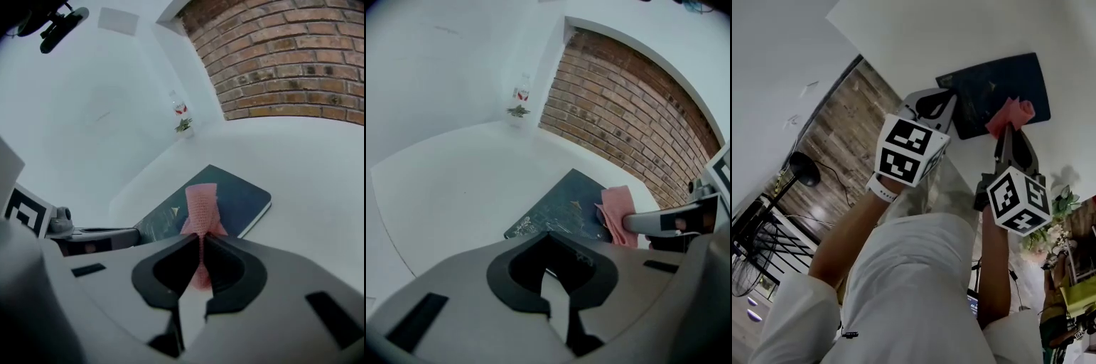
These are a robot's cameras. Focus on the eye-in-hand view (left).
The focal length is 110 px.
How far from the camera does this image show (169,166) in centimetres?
35.2

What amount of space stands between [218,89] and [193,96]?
0.555ft

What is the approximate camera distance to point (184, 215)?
0.519 ft

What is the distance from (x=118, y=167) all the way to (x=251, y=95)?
751 millimetres

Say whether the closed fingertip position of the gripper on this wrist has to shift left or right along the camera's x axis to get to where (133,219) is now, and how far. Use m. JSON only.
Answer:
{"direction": "left", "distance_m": 0.134}

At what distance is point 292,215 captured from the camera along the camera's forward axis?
0.083 m

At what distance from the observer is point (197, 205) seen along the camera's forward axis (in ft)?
0.348

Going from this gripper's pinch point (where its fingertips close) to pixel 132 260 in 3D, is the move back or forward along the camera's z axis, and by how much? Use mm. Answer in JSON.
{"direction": "back", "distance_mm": 50}

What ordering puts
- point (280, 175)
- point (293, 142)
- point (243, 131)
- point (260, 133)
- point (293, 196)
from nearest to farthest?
point (293, 196)
point (280, 175)
point (293, 142)
point (260, 133)
point (243, 131)

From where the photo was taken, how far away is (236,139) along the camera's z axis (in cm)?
26.3

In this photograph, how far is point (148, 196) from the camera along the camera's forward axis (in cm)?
29.0

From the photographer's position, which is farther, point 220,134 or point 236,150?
point 220,134

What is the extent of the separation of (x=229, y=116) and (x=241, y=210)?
0.676 metres

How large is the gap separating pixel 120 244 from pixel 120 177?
0.445m

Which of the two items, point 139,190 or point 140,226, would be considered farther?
point 139,190

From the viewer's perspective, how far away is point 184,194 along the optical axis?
19.3 cm

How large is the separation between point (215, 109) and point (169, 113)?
28.0 centimetres

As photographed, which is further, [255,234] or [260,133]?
[260,133]

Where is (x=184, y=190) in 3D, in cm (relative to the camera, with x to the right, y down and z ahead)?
(0.4, 1.6, 20.0)

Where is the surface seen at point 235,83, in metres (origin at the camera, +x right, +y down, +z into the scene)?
(0.249, -0.512, 0.390)

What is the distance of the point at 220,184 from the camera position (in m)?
0.162

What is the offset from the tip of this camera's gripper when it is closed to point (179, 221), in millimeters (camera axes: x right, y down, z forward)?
(-18, 7, 48)

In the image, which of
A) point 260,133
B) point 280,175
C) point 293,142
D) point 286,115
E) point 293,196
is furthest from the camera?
point 286,115

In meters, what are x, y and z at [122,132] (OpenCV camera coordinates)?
(-0.294, -0.231, 0.472)

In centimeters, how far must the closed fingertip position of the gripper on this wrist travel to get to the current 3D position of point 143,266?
6.6

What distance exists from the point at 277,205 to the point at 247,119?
0.368m

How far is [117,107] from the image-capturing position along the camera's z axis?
0.428 m
